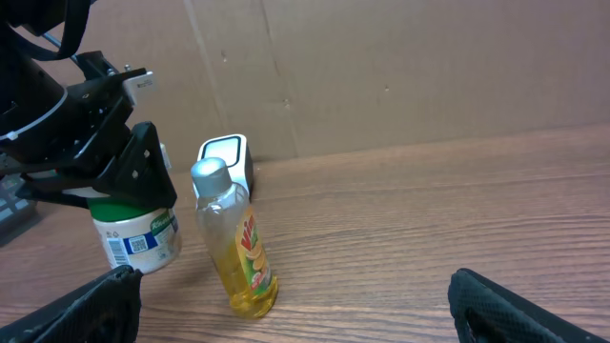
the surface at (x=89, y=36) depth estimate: 624 mm
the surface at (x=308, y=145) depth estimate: 642 mm
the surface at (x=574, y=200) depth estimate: 369 mm
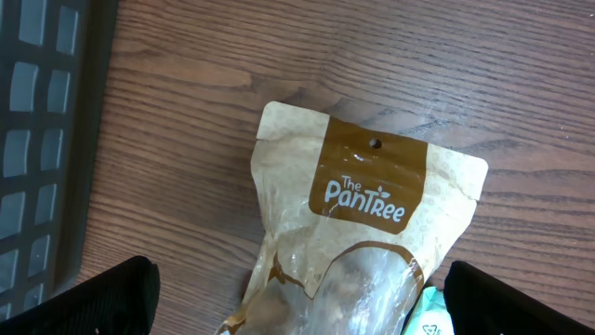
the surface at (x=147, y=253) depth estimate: 247 mm
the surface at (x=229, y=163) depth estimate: 227 mm
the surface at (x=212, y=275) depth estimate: 241 mm
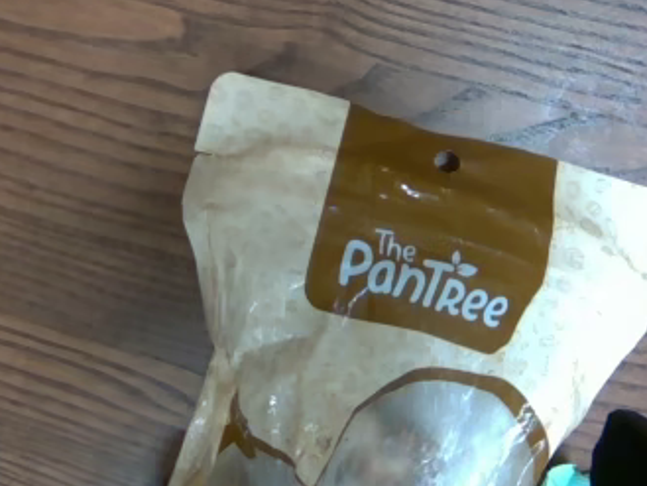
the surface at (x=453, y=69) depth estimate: 207 mm
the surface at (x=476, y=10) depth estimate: 204 mm
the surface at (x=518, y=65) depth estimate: 206 mm
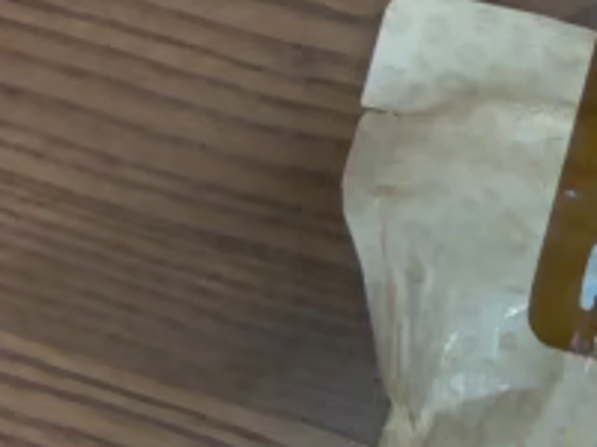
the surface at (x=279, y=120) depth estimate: 230 mm
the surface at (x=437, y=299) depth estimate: 185 mm
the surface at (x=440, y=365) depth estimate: 186 mm
